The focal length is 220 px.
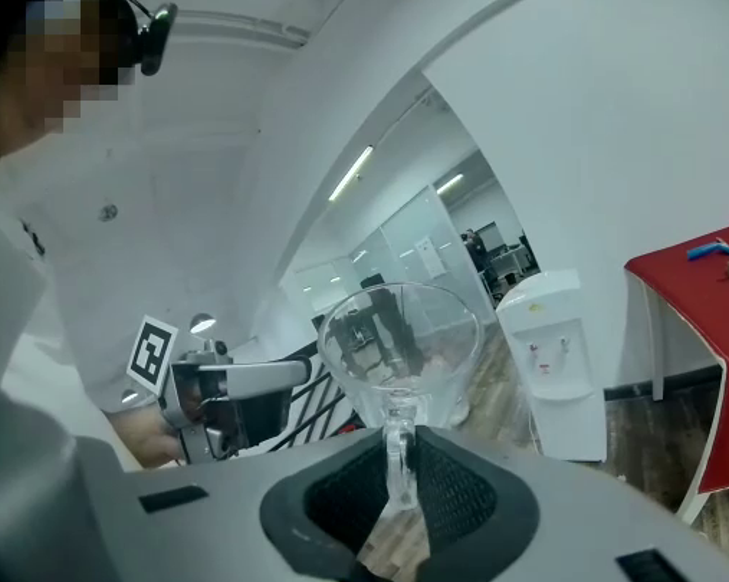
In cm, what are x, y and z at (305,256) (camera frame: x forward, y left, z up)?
(438.6, 118.2, 69.6)

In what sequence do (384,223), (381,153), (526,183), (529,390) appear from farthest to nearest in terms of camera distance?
(384,223)
(381,153)
(526,183)
(529,390)

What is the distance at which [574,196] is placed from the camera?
64.1cm

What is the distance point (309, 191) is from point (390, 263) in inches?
95.71

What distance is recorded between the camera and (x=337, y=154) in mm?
1527

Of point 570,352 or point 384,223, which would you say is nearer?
point 570,352

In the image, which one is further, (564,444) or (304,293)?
(304,293)

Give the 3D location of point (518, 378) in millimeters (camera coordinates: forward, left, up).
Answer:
(1370, -1217, -687)

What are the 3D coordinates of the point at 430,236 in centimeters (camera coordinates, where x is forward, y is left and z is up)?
(332.1, -102.6, 88.7)

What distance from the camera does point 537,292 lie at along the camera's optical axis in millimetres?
566

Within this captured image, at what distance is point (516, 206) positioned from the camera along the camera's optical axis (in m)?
0.851

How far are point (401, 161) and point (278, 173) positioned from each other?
1.944 meters

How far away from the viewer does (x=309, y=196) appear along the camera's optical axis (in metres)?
1.912

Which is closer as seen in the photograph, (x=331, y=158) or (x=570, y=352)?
(x=570, y=352)

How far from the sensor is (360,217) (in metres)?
4.181

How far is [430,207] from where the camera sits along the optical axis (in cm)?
317.2

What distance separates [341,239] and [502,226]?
12.827 ft

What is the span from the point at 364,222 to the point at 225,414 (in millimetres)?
4200

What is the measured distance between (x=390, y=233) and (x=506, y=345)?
2.714 m

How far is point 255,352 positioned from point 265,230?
4.549 meters

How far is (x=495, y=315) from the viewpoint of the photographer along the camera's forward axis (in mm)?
2881

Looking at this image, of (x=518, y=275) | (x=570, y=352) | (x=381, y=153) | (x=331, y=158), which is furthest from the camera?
(x=518, y=275)

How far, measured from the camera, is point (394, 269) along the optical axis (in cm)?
406.7
